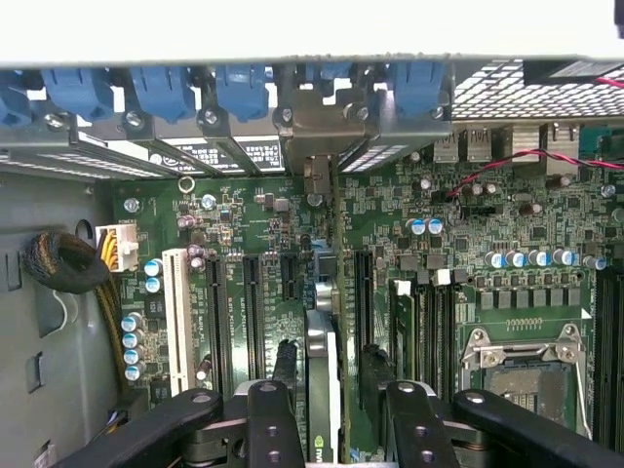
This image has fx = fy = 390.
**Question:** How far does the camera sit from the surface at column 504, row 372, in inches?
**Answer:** ~8.8 inches.

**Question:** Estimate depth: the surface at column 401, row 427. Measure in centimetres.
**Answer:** ~8.4 centimetres.

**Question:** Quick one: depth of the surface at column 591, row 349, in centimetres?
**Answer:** ~22.7 centimetres.

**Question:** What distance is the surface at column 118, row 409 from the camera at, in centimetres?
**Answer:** ~19.8 centimetres.

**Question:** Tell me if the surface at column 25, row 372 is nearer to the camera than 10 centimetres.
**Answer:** No.

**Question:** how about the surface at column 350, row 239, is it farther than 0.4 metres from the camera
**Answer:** No.

